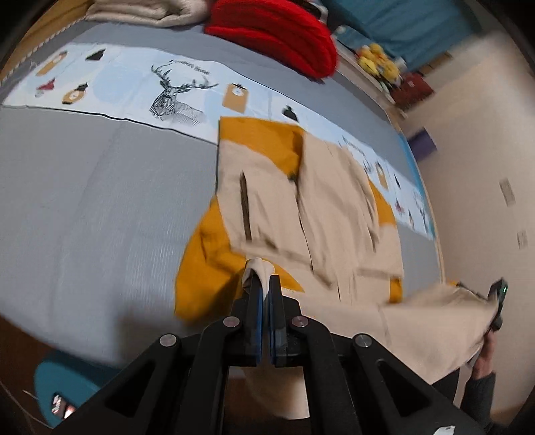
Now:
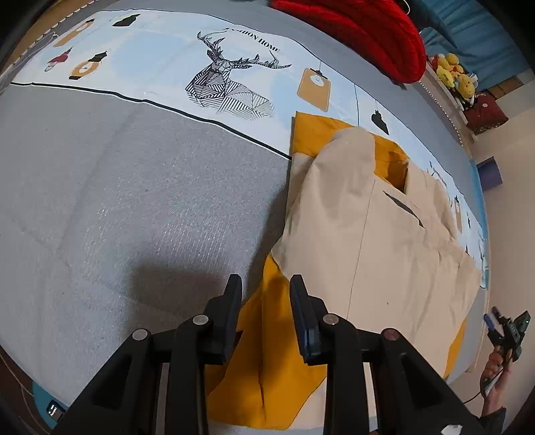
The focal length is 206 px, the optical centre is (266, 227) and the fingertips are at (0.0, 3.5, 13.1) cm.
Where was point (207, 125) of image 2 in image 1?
[166, 132]
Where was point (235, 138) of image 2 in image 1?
[184, 138]
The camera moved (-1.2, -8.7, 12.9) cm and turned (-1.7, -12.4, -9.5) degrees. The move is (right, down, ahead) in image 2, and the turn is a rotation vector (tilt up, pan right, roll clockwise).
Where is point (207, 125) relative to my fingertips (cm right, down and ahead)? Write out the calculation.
Same point in image 1: (166, 132)
Lens distortion: too large to triangulate
Depth ≈ 20.2 cm
Right of the camera ≈ -6.5 cm
Down from the camera ≈ -11.3 cm
Offset = (right, down, depth) - fingertips = (-6.5, -11.3, 20.2) - (0.0, 3.5, 13.1) = (-6.5, -14.8, 7.1) cm
Between the fingers? no
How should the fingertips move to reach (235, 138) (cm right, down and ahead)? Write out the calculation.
Same point in image 1: (184, 138)
Lens distortion: too large to triangulate
Depth ≈ 21.1 cm
Right of the camera ≈ -3.4 cm
Down from the camera ≈ -9.8 cm
Offset = (right, down, depth) - fingertips = (-3.4, -9.8, 21.1) - (0.0, 3.5, 13.1) = (-3.4, -13.3, 8.0) cm
Between the fingers? no
